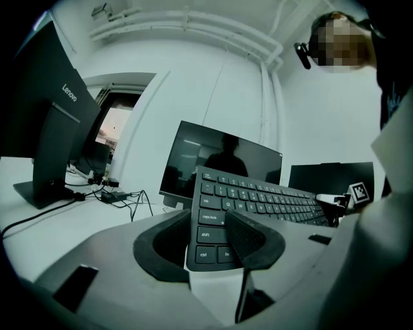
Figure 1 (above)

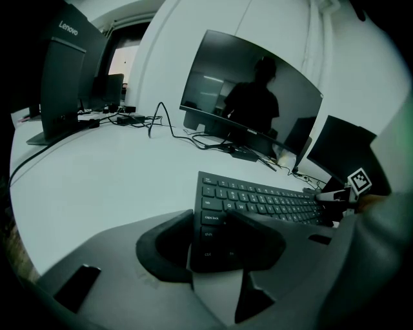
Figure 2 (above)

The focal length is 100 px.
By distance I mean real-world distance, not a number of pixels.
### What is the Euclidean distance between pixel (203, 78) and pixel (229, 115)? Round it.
It comes to 17 cm.

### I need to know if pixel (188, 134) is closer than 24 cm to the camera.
No

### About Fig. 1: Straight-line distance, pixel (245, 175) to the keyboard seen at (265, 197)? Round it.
Best guess: 36 cm.

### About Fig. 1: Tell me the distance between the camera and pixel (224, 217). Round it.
10 cm.

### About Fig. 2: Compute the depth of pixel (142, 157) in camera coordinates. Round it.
19 cm or so.

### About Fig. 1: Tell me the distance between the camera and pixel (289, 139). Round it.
Approximately 91 cm.

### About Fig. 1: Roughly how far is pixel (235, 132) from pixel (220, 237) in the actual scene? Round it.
That's roughly 77 cm.

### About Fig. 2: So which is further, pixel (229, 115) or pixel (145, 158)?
Pixel (229, 115), it's more distant.

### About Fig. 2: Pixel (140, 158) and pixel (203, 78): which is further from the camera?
The more distant is pixel (203, 78).

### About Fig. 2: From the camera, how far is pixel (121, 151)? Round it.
It's about 18 cm away.

